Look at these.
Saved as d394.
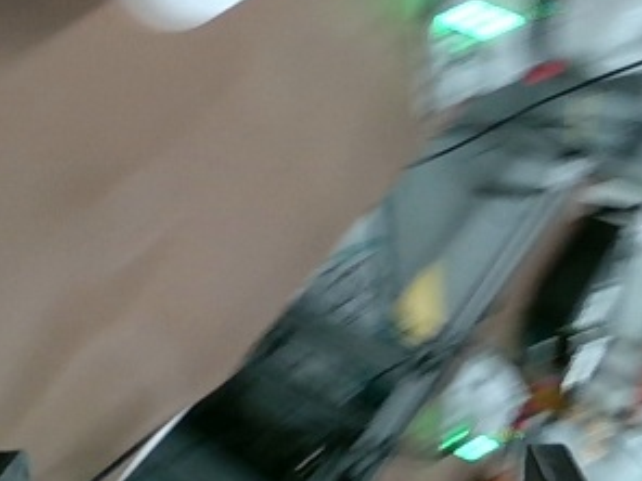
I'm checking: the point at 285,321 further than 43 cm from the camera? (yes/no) yes
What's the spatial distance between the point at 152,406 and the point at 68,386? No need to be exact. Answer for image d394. In the real scene, the point at 152,406 and the point at 68,386 are separated by 14 cm, point to point.
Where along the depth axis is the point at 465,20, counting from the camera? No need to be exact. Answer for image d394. The camera sees the point at 465,20 at a depth of 105 cm.
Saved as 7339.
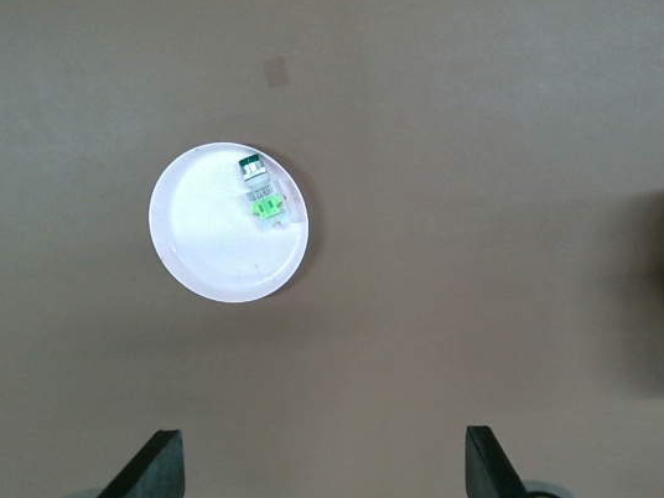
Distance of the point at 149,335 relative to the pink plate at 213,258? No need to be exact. The Euclidean distance from the pink plate at 213,258 to the point at 149,335 measures 14 cm.
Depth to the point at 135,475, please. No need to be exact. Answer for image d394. The distance from the camera to the point at 135,475 is 91 cm.
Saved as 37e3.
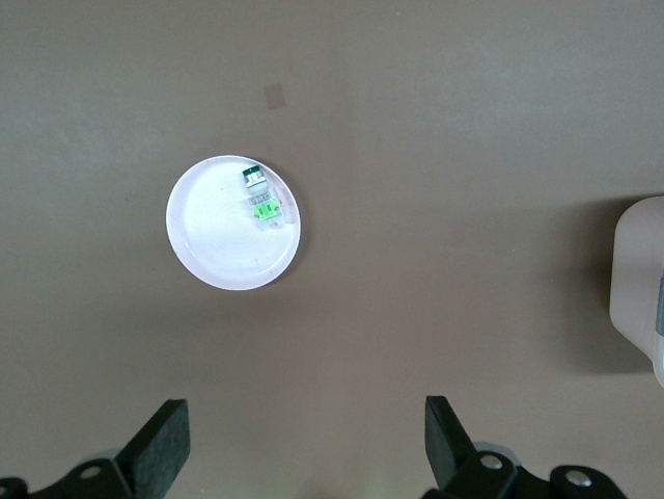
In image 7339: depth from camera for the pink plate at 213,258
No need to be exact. The camera depth at the pink plate at 213,258 is 58 cm.
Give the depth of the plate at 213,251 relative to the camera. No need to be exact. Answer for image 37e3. In camera coordinates, the plate at 213,251 has a depth of 57 cm.
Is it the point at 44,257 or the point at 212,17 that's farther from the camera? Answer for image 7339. As for the point at 44,257 and the point at 212,17, the farther away is the point at 44,257.
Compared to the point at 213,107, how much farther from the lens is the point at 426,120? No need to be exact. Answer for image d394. The additional distance from the camera to the point at 426,120, beyond the point at 213,107, is 40 cm.
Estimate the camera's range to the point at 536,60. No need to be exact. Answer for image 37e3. From the look of it, the point at 536,60 is 49 cm from the camera.
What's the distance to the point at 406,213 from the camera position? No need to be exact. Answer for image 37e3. Measured from the camera, the point at 406,213 is 55 cm away.
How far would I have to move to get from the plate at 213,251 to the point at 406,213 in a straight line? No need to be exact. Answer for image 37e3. Straight-line distance, the plate at 213,251 to the point at 406,213: 28 cm.
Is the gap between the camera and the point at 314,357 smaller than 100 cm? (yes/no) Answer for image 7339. yes
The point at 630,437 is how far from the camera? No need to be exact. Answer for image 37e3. The range from the camera to the point at 630,437 is 61 cm.
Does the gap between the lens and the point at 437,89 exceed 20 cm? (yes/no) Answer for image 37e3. yes
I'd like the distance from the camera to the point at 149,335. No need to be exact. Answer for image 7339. The depth of the point at 149,335 is 62 cm.
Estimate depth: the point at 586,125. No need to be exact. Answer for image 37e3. The distance between the lens and the point at 586,125 is 51 cm.
